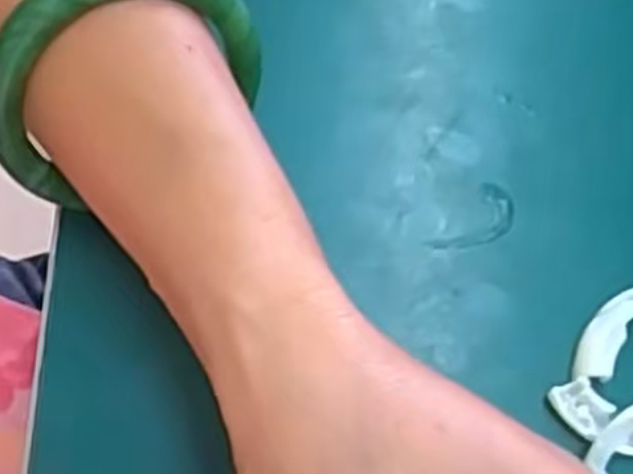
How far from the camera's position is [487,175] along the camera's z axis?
32.4 centimetres

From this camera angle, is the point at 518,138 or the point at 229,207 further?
the point at 518,138

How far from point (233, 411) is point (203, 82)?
8.5cm

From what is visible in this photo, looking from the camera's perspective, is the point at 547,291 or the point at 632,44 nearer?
the point at 547,291

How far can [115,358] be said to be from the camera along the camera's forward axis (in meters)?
0.299

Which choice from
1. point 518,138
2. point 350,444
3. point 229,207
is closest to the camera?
point 350,444

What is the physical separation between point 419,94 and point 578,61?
55 mm

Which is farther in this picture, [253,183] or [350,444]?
[253,183]

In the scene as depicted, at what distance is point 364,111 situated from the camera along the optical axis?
0.333m

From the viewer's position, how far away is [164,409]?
291 mm

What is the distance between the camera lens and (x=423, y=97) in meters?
0.333

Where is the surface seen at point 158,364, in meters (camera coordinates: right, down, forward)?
(-0.046, 0.037, 0.292)

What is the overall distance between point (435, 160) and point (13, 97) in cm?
13.1

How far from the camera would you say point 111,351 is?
29.9 centimetres

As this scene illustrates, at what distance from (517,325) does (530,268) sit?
0.020 metres

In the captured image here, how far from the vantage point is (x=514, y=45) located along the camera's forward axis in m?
0.337

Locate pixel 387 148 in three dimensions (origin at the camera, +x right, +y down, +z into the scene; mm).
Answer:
(23, -29, 328)

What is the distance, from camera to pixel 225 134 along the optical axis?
0.813 feet

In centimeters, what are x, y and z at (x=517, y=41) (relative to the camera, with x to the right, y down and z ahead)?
(6.7, -6.5, 33.7)

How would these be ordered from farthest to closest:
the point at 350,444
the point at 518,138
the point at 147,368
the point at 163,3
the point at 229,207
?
the point at 518,138 → the point at 147,368 → the point at 163,3 → the point at 229,207 → the point at 350,444

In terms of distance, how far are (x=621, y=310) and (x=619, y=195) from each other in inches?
1.64

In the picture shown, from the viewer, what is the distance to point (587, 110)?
13.09 inches
